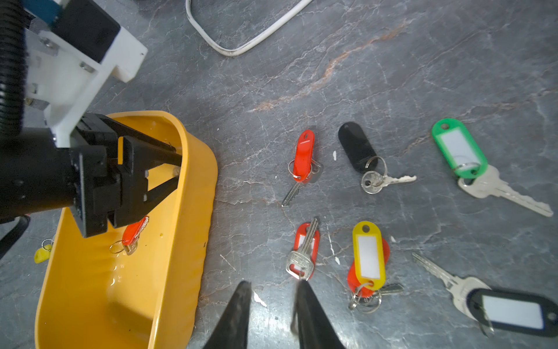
In the wrist camera image, what side-to-side and up-down translation aligns the tool tip with the green-tagged key @ (x=463, y=155)?
[A] right 14.7 cm / down 3.2 cm [B] right 14.7 cm / up 3.2 cm [C] left 14.7 cm / down 3.2 cm [D] left 14.7 cm / up 3.2 cm
Answer: B
Are my finger tips less than 20 cm off from the red-tagged key @ (x=353, y=282)?
[A] No [B] Yes
Answer: B
Is the yellow-tagged key @ (x=367, y=235) positioned to the left or right of the gripper in this frame?
[A] left [B] right
Answer: B
